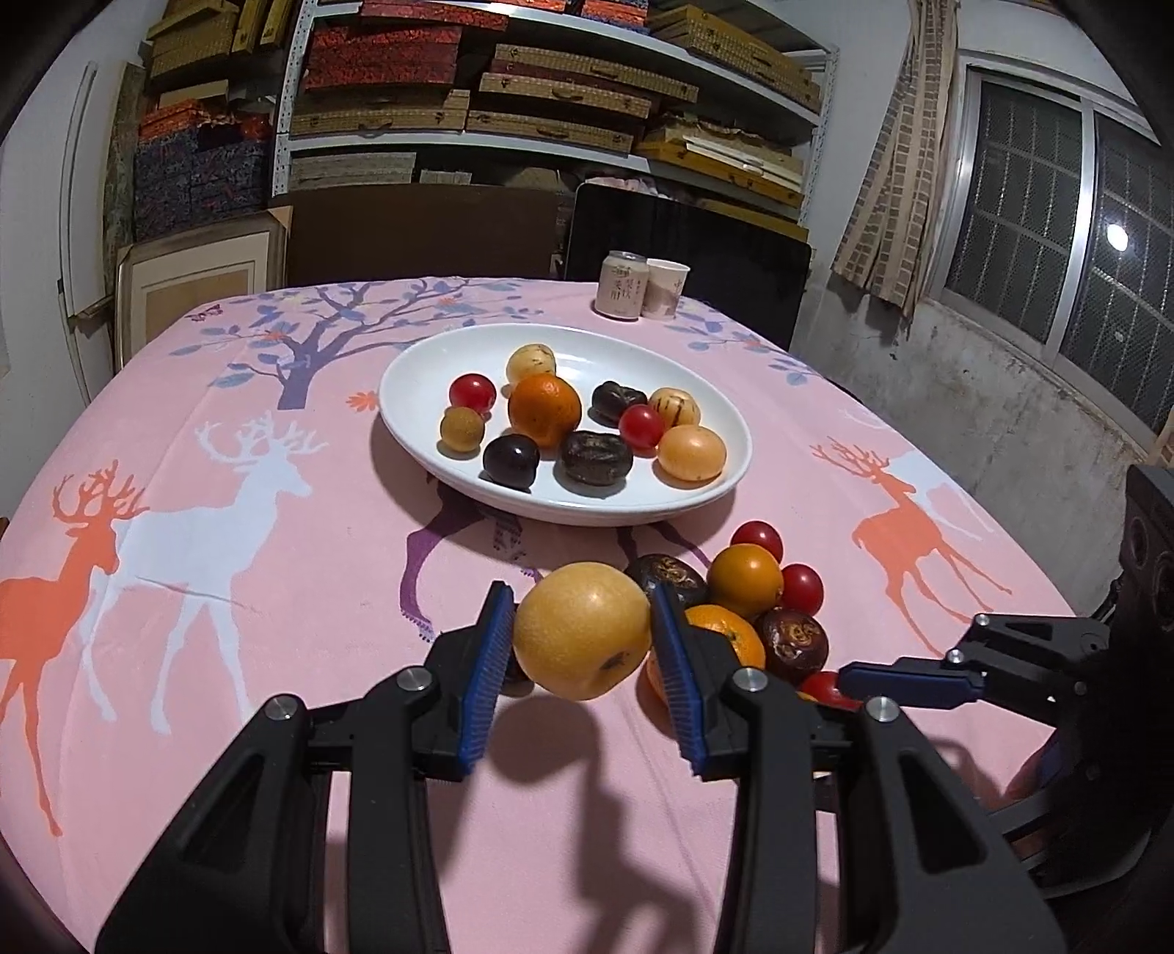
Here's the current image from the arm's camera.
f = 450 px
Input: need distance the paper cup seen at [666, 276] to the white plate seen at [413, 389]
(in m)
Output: 0.432 m
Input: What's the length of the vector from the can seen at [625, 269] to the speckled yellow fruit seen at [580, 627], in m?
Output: 0.543 m
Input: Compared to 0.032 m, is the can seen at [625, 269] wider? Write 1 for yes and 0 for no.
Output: 1
